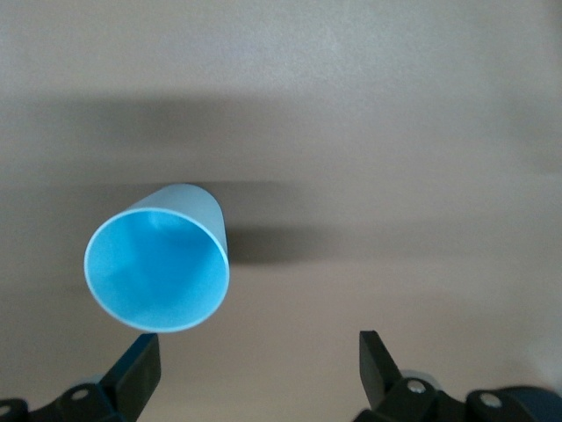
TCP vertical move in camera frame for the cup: up
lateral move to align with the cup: left by 3.0 inches
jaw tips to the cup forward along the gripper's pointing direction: 2.9 inches
